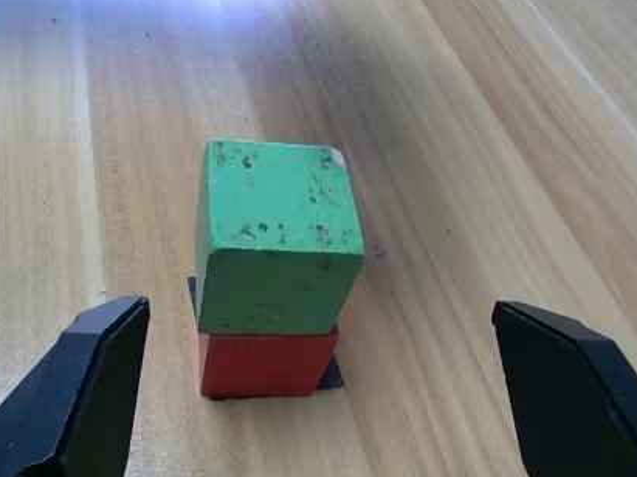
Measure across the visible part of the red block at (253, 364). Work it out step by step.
True size ≈ 4.1 cm
Opposite edges: (201, 367), (329, 361)
Size in the image = √((329 - 201)² + (367 - 361)²) = 128 px
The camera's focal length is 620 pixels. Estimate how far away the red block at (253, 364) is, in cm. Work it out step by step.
Distance = focal length × true size / size in the image = 620 × 4.1 / 128 = 19.9 cm
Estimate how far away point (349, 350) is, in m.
0.234
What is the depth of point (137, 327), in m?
0.116
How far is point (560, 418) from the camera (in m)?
0.103
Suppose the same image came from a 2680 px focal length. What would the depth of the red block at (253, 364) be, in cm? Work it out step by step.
Distance = focal length × true size / size in the image = 2680 × 4.1 / 128 = 85.8 cm
